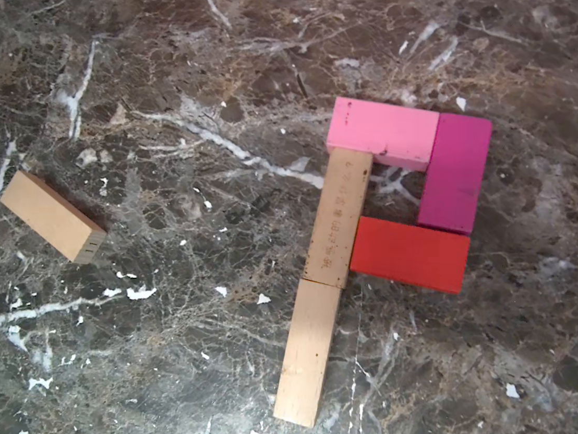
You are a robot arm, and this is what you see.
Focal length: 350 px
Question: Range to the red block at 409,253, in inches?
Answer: The camera is 7.7 inches from the red block at 409,253.

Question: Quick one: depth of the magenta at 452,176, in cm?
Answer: I'd say 19.4 centimetres.

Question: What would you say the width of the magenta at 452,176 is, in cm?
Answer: Around 3.0 centimetres across.

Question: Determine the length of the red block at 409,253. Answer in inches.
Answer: It's about 2.4 inches long.

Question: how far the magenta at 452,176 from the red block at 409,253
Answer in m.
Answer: roughly 0.046 metres

